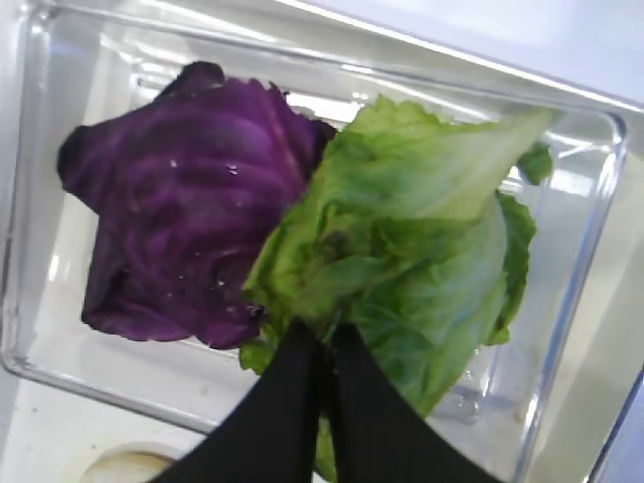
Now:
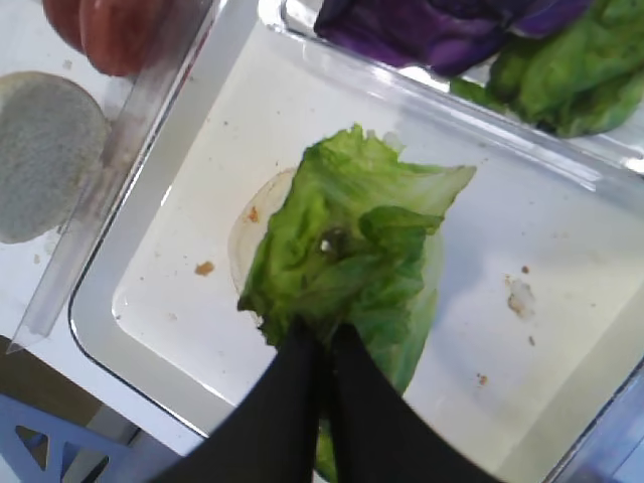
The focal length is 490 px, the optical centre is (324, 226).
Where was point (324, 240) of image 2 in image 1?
moved
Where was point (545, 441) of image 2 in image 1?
out of view
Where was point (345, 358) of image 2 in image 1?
on the gripper
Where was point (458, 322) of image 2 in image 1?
out of view
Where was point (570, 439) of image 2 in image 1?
out of view
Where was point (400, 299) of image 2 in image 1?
moved
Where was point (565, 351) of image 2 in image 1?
out of view
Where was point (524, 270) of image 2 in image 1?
out of view
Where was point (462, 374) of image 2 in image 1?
out of view
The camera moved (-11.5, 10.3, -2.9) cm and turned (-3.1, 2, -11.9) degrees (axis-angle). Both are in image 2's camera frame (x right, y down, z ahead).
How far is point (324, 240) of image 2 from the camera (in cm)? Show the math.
Same point in image 1: it moved, so can't triangulate
Depth by eye ≈ 12.1 cm
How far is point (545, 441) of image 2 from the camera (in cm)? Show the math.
Same point in image 1: out of view, so can't triangulate
Depth by eye ≈ 25.7 cm
